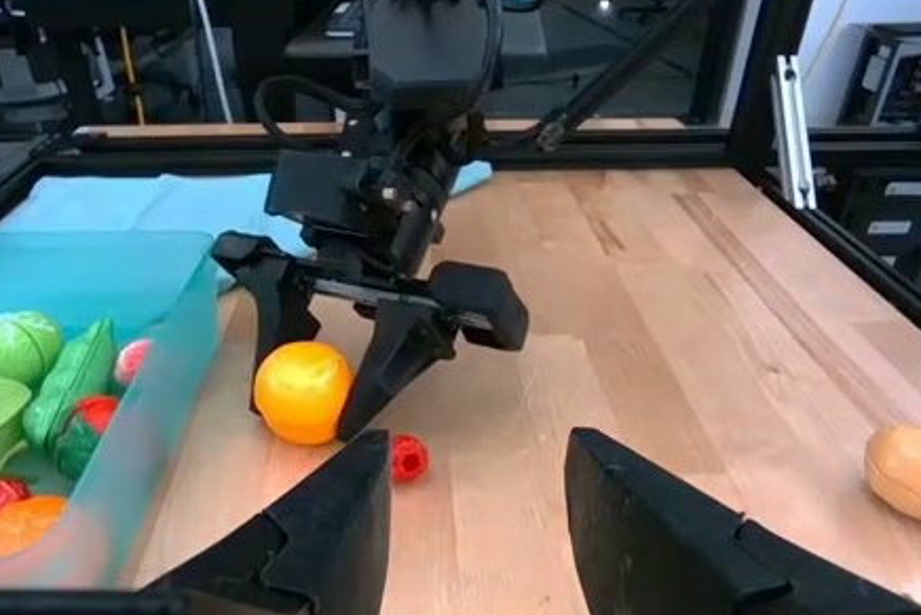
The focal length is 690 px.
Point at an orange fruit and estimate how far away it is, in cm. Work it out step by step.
Position in the image: (303, 394)
Edge pixels: (304, 341), (304, 444)
Size in pixels = 444 - 341 = 103 px
True size ≈ 5.3 cm
Depth = focal length · true size / size in pixels = 690 · 5.3 / 103 = 35.5 cm
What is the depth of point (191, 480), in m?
0.339
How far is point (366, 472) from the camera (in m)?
0.086
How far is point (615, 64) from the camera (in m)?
0.663
